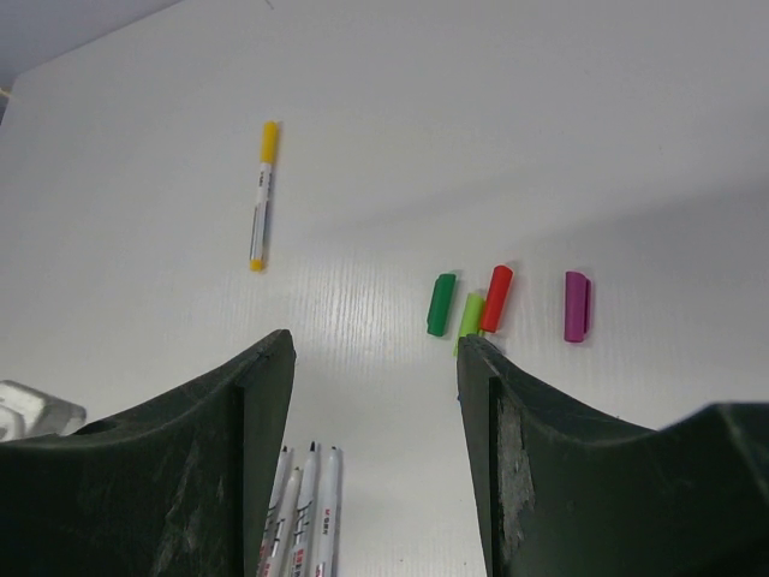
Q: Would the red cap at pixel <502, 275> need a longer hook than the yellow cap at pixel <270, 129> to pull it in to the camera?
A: no
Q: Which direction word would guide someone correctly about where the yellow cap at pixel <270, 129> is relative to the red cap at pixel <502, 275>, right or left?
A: left
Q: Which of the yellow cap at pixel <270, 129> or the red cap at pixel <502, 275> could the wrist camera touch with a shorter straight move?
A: the red cap
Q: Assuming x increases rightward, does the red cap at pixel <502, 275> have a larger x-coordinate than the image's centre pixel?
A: yes
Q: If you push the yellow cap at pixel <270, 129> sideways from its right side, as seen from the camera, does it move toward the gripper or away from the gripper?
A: away from the gripper
